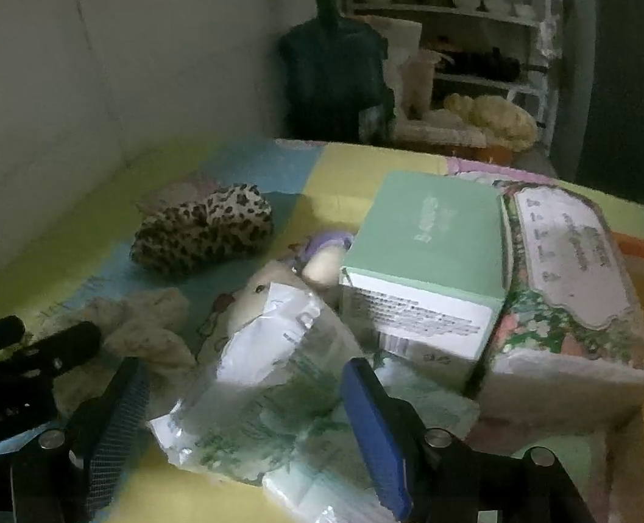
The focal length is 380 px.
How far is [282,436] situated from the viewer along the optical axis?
0.124 metres

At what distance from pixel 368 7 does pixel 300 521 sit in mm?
1926

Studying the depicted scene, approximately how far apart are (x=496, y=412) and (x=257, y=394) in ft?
0.354

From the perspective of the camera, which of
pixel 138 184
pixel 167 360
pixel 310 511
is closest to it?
pixel 310 511

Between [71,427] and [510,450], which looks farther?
[510,450]

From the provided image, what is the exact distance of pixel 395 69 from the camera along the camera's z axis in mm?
1118

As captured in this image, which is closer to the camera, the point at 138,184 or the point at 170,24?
the point at 138,184

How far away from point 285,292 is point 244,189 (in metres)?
0.152

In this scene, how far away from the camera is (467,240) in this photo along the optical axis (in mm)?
152

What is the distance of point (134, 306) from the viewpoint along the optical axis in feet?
0.585

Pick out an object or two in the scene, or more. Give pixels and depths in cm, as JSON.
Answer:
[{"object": "green box", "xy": [426, 262], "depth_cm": 14.3}, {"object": "flowered tissue pack", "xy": [566, 311], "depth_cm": 12.9}, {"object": "crumpled white-green plastic pack", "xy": [257, 397], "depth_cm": 11.6}, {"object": "plush", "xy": [147, 330], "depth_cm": 16.1}]

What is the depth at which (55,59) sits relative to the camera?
280mm

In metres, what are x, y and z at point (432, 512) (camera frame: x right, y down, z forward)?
(0.023, 0.046, 0.057)

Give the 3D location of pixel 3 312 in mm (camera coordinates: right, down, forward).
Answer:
(-249, 41, 218)

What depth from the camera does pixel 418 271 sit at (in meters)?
0.140

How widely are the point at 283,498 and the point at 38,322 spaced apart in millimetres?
217

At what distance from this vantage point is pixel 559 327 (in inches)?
4.89

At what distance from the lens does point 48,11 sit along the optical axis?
0.250 m
